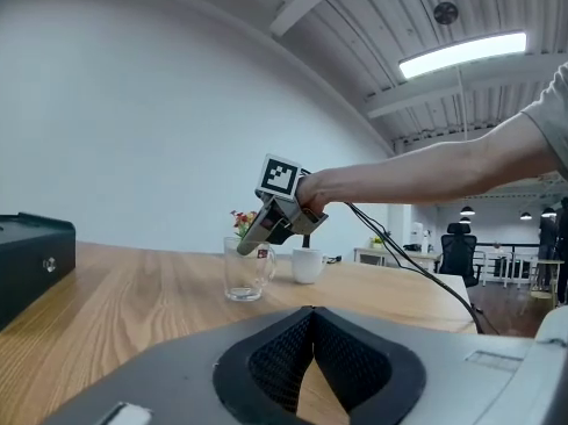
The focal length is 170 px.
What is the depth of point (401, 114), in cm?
252.2
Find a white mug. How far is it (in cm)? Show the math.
Pixel: (306, 265)
Edges: (292, 265), (322, 265)
Span in pixels = 322 − 292 = 30 px
Real span ≈ 7.1 cm
Depth = focal length × real span / span in pixels = 170 × 7.1 / 30 = 40.2 cm
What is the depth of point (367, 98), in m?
2.32
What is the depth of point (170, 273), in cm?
31.8
